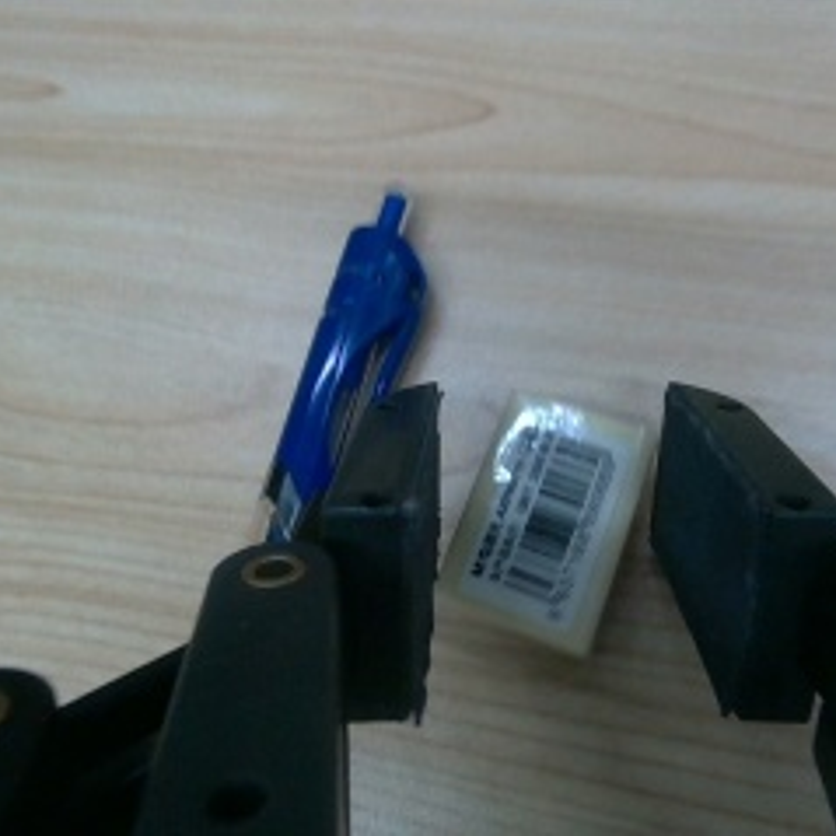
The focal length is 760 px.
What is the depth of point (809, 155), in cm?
13.2
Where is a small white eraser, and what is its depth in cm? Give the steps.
Position in the image: (554, 494)
Edge pixels: (511, 623), (579, 409)
Span in the image = √((579 − 511)² + (623 − 409)²) = 225 px
Physical span ≈ 3.1 cm
Depth = focal length × physical span / span in the image = 760 × 3.1 / 225 = 10.5 cm
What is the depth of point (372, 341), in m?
0.122
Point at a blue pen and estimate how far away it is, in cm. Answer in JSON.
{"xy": [376, 299], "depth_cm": 12.4}
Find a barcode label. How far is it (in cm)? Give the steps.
Position in the image: (529, 564)
Edge pixels: (515, 606), (575, 438)
Span in the image = √((575 − 515)² + (606 − 438)²) = 178 px
Physical span ≈ 2.4 cm
Depth = focal length × physical span / span in the image = 760 × 2.4 / 178 = 10.2 cm
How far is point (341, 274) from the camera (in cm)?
12.7
